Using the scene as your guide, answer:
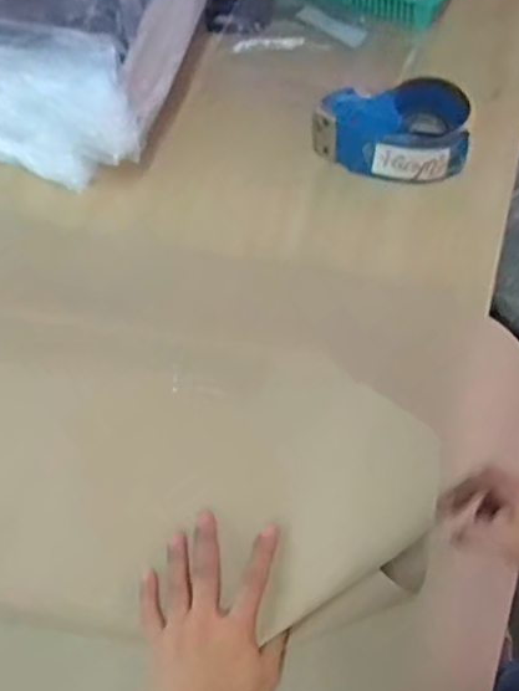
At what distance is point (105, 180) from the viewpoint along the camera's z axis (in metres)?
0.85

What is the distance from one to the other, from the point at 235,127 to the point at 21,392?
1.367 feet

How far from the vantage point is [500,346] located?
0.70 m

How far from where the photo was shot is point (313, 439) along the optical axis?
22.26 inches

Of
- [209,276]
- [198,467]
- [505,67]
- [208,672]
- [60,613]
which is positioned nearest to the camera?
[208,672]

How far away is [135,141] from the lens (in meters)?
0.78

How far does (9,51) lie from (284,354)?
38.8cm

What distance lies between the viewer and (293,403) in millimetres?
606

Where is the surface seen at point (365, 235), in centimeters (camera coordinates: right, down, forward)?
(11.3, -10.9, 76.4)

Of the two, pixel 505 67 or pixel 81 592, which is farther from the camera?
pixel 505 67

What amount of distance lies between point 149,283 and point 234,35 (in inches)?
15.38

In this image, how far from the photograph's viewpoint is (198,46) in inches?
38.00

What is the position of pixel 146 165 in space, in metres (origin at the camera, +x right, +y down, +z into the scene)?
(-0.125, -0.194, 0.858)

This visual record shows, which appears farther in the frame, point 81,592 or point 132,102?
point 132,102

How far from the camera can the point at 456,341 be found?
0.68m

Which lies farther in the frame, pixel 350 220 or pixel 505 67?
pixel 505 67

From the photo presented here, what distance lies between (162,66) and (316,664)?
2.076 feet

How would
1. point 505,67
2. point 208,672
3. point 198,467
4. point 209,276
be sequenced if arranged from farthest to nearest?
point 505,67 → point 209,276 → point 198,467 → point 208,672

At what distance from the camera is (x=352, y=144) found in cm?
78.2

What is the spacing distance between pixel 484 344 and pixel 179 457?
31.6 centimetres

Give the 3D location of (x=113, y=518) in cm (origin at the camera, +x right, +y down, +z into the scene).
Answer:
(-11.8, 14.5, 57.0)

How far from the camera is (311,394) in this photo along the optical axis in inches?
23.72

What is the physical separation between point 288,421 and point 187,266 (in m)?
0.24
